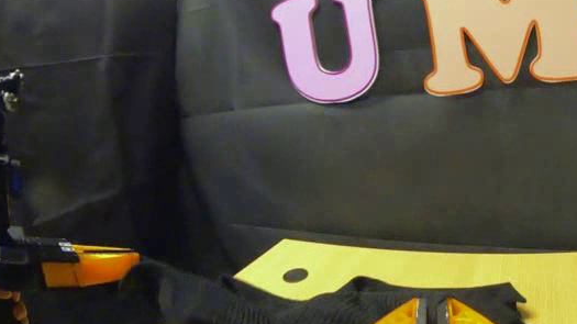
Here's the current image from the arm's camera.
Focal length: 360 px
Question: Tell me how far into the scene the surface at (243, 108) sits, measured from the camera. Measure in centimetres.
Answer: 94.8 cm or so.

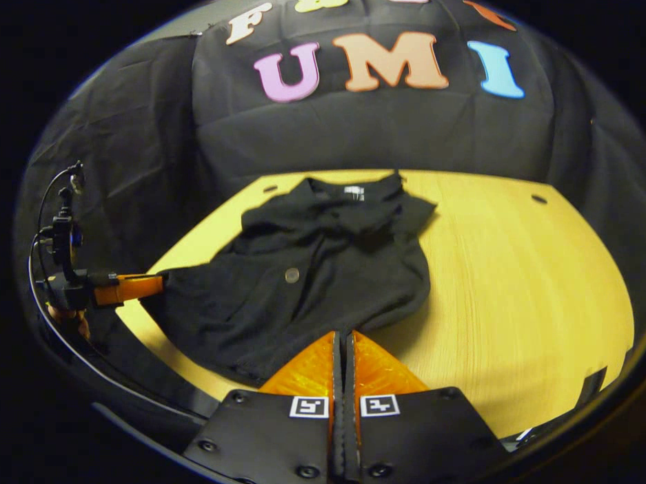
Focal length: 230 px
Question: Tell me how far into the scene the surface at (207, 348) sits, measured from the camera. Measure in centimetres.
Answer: 22.6 cm or so.

